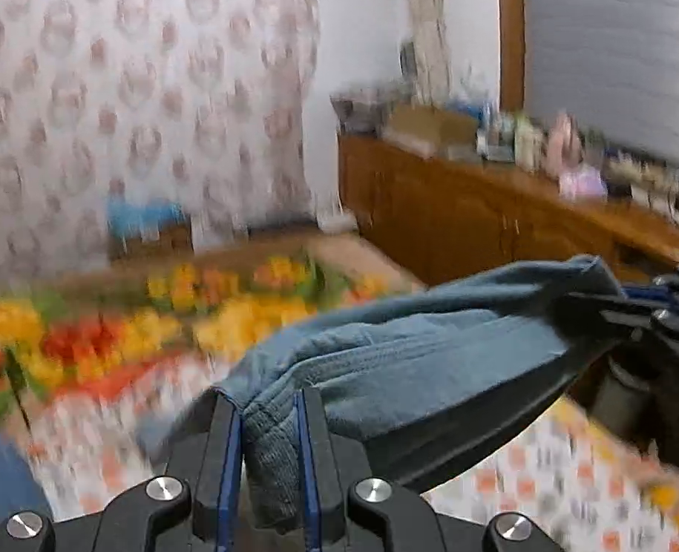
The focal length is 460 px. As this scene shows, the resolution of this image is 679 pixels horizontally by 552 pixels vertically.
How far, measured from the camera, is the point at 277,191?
222.9 centimetres

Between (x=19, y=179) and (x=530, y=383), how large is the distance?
2.06m

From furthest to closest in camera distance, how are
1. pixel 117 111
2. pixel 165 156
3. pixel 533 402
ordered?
pixel 165 156
pixel 117 111
pixel 533 402

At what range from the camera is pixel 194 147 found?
1958 mm

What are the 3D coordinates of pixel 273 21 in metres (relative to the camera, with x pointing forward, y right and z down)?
(1.914, -0.271, -1.197)

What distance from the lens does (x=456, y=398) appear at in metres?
0.14

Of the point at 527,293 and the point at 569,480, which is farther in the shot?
the point at 569,480

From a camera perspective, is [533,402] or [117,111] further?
[117,111]

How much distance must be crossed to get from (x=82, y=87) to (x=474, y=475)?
6.438ft

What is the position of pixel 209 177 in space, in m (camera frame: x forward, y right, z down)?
(2.043, -0.593, -0.461)

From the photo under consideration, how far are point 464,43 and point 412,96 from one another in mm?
384

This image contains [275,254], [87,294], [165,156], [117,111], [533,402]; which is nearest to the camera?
[533,402]

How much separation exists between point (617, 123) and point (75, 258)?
2.36 meters

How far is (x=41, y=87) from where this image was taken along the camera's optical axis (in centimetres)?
150.2

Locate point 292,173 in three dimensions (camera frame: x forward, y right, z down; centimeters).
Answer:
(223.6, -22.8, -50.9)

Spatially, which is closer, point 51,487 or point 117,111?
point 51,487

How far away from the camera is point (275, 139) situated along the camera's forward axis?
2.13m

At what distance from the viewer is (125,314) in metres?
1.10

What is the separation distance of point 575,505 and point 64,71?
2088 mm

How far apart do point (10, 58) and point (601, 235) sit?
2264 mm

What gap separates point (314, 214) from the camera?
239.7 centimetres

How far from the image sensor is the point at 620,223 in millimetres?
1196

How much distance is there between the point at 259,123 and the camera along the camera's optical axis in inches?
81.36
